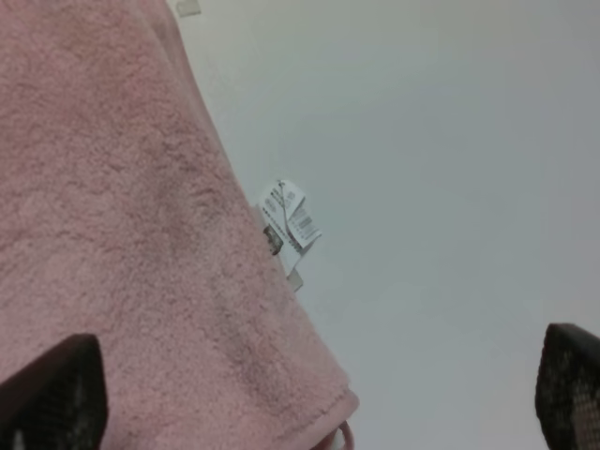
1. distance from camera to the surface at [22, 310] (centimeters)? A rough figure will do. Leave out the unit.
17
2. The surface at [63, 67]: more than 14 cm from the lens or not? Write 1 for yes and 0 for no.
1
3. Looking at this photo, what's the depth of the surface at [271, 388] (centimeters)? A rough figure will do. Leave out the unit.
19
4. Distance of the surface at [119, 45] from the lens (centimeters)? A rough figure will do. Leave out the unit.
19
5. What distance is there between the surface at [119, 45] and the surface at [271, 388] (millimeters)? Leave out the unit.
126
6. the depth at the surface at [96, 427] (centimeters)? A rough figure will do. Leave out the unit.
11
